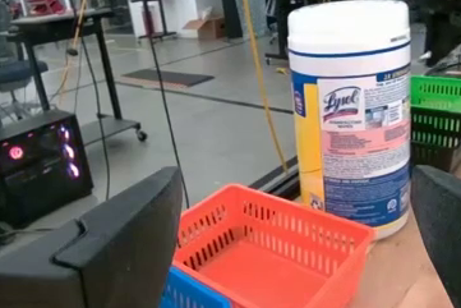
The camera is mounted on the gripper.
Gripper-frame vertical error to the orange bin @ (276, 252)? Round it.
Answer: 20 centimetres down
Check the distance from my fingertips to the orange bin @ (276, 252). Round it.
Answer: Approx. 29 centimetres
